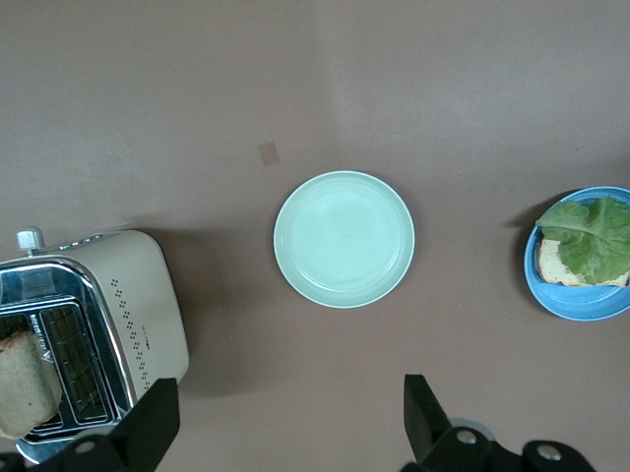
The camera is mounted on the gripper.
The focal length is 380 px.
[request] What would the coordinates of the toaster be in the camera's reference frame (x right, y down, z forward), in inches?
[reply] (-9.2, 2.3, 15.7)
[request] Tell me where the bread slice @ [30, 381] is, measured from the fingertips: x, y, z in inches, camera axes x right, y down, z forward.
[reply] (-11.9, 3.6, 9.7)
